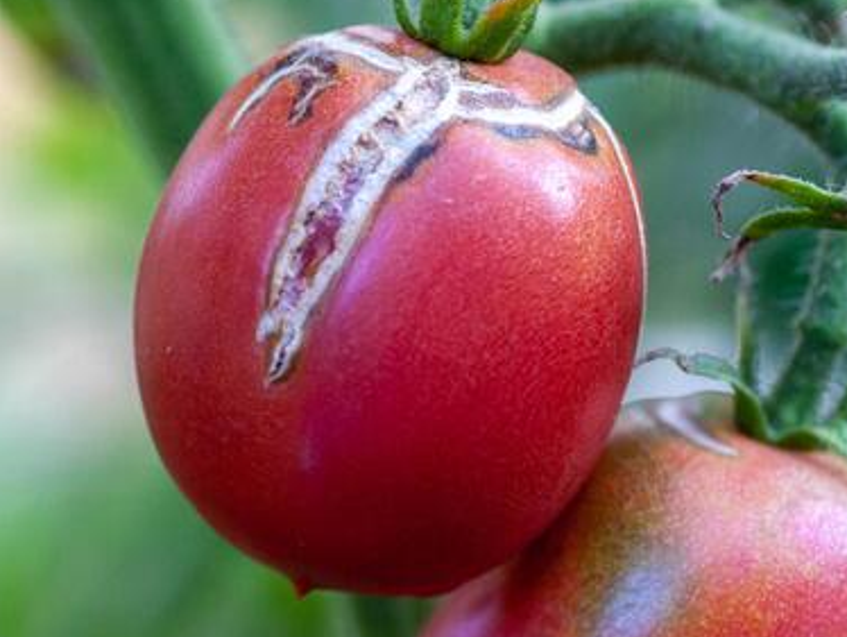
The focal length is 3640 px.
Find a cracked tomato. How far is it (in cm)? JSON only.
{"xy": [390, 309], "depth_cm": 37.6}
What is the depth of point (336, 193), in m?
0.378
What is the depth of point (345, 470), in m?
0.378
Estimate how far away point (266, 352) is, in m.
0.377
